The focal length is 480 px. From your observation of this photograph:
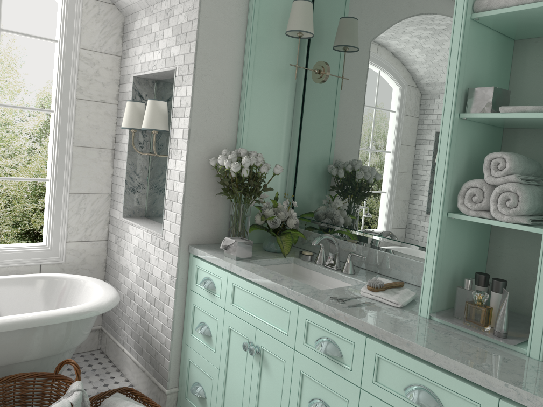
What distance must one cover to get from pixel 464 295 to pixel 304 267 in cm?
269

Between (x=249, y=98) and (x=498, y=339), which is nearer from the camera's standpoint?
(x=498, y=339)

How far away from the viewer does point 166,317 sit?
311cm

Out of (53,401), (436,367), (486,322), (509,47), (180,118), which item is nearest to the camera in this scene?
(436,367)

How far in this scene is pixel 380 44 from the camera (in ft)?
9.07

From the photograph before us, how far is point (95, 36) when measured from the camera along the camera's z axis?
3.65 metres

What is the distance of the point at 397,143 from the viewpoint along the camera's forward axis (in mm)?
2668

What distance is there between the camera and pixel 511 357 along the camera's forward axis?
169 cm

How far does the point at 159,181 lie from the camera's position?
3631mm

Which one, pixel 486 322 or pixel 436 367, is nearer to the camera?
pixel 436 367

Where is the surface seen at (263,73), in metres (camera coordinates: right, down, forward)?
(-0.05, -0.86, 3.14)

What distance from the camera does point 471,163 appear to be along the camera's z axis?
207cm

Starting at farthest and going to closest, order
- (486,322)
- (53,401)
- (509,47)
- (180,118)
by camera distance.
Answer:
1. (486,322)
2. (180,118)
3. (53,401)
4. (509,47)

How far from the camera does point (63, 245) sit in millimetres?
3734

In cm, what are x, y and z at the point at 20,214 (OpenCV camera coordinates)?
(-429, 19, 818)

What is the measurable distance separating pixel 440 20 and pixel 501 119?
0.86 metres

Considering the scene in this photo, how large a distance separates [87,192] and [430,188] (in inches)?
103

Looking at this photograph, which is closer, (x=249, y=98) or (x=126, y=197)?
(x=249, y=98)

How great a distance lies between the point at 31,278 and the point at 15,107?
123cm

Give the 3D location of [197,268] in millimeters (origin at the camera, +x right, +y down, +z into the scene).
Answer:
(-459, 399, 2965)

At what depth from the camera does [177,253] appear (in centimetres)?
301

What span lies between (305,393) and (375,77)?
177 cm

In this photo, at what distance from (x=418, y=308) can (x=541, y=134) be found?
939 mm
